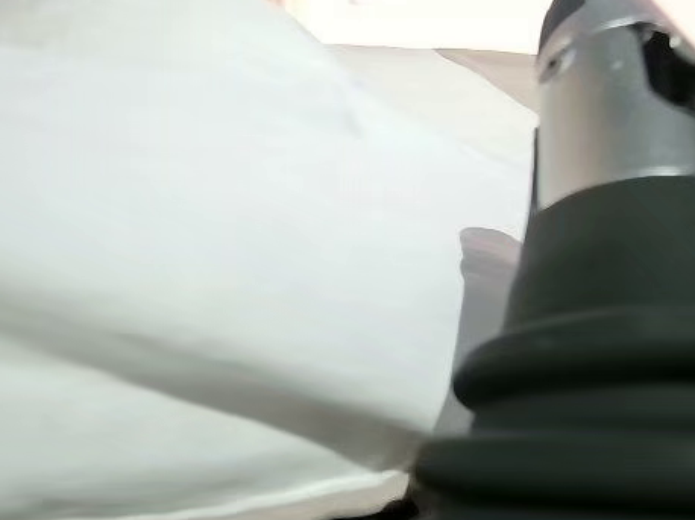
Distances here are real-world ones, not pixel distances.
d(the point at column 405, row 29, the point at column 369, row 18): 0.23 meters
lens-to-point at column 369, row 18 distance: 2.93 meters
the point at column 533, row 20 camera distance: 2.86 meters
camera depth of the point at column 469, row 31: 2.92 meters
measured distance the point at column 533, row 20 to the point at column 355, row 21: 1.05 meters
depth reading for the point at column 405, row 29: 2.94 meters
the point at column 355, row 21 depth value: 2.94 meters
